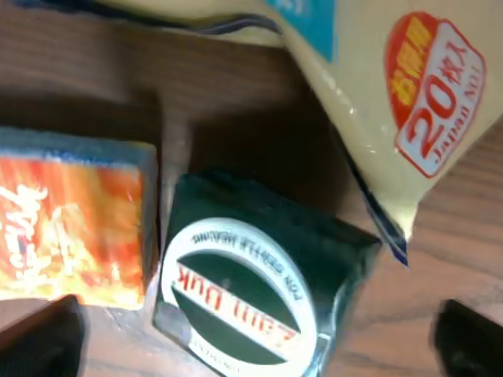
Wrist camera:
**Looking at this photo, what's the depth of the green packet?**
It's 3.8in away.

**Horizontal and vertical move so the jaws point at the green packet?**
Correction is 0.0in right and 0.5in up.

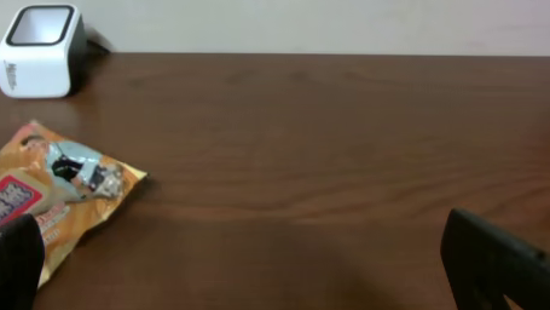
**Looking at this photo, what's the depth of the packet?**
It's 11.8in away.

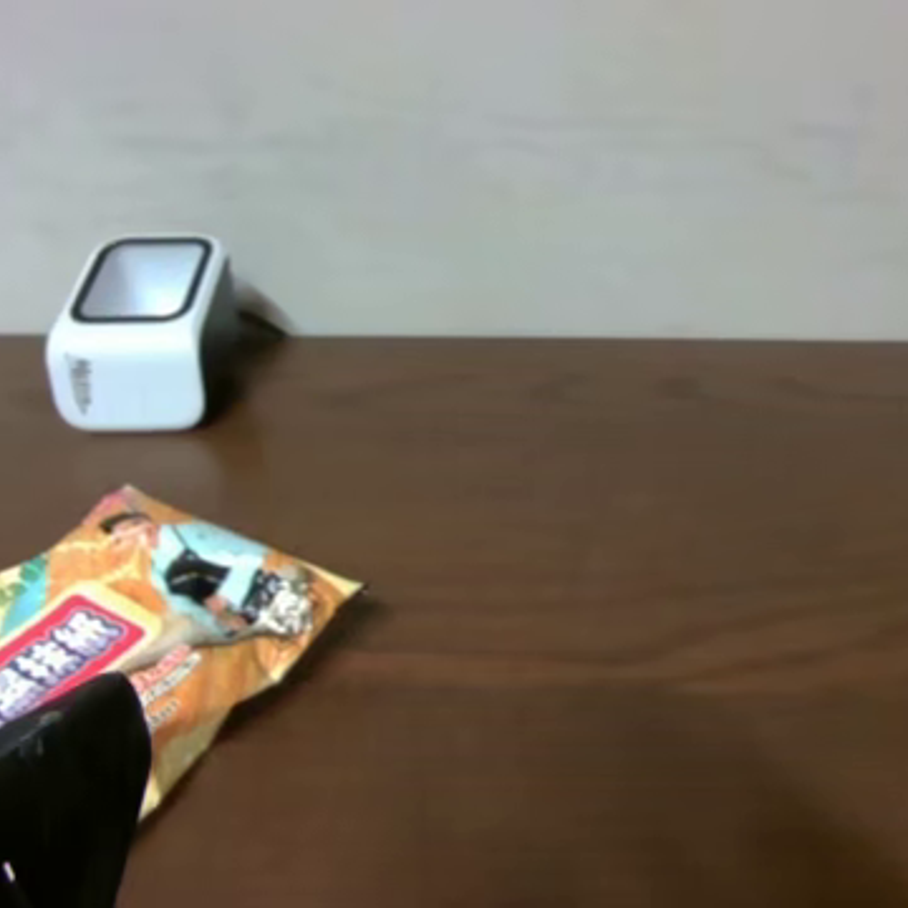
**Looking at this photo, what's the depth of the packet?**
It's 11.8in away.

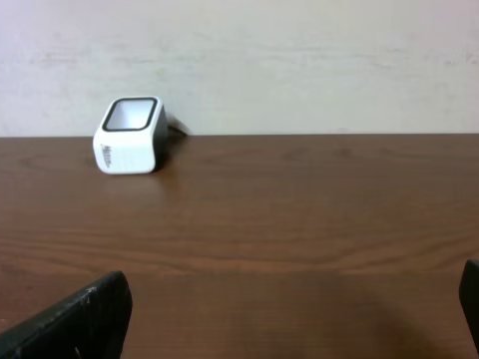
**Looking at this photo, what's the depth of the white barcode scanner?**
It's 18.0in away.

